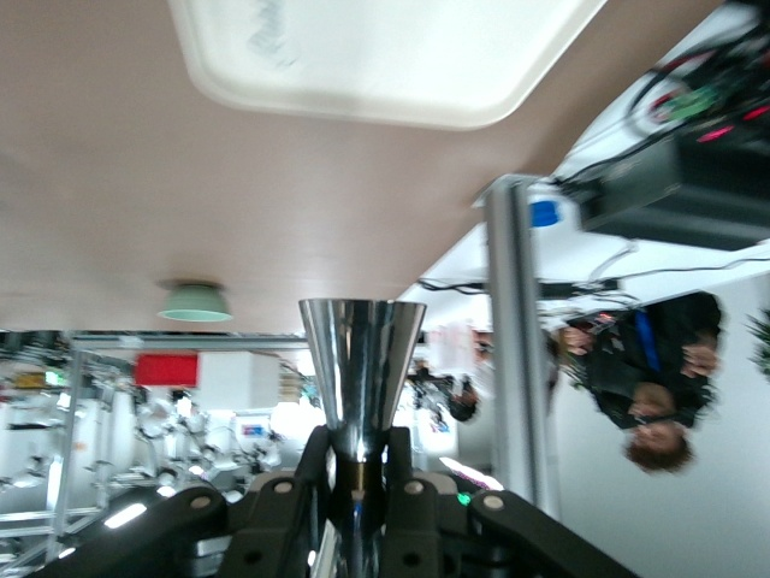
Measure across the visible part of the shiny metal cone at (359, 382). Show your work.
Physical size ≈ 4.7 cm
Endpoints: (358, 461), (362, 300)
Apparent size = √((362 - 358)² + (461 - 300)²) = 161 px
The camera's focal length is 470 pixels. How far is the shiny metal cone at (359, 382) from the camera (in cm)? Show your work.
Distance from the camera = focal length × physical size / apparent size = 470 × 4.7 / 161 = 13.7 cm
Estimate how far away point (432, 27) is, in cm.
27.4
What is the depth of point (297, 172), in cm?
45.8
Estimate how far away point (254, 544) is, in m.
0.089
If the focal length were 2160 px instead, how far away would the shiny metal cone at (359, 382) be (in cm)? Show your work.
Distance from the camera = focal length × physical size / apparent size = 2160 × 4.7 / 161 = 63.1 cm
